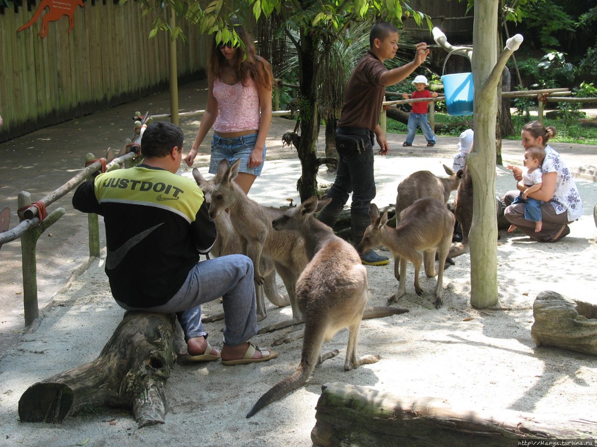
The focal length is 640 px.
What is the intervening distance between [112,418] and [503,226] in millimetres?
4978

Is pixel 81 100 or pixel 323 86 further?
pixel 81 100

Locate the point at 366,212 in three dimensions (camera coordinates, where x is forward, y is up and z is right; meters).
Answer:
(5.63, 0.10, 0.60)

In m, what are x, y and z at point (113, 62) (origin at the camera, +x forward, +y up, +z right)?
(14.73, 3.70, -4.25)

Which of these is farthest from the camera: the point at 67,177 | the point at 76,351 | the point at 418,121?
the point at 418,121

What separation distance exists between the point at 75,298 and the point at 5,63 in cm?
808

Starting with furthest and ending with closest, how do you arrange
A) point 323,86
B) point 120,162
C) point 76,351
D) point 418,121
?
point 418,121, point 323,86, point 120,162, point 76,351

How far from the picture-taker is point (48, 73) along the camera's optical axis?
12938 millimetres

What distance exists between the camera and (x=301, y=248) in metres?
4.58

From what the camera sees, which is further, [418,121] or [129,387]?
[418,121]

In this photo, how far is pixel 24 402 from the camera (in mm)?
3150

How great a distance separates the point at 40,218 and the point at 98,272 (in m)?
1.51

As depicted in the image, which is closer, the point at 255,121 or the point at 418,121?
the point at 255,121

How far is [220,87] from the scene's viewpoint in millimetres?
5023

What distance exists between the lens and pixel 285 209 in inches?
193

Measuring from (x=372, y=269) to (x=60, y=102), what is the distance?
1005 centimetres

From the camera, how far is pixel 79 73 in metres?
13.9

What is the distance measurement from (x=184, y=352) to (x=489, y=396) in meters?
1.84

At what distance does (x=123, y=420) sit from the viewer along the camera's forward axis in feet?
10.5

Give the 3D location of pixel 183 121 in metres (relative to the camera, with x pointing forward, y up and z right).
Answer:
(14.56, 2.32, -2.59)

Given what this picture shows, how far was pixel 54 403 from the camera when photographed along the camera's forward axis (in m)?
3.14

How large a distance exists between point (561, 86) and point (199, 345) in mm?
16915

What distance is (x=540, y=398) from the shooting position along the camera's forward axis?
131 inches
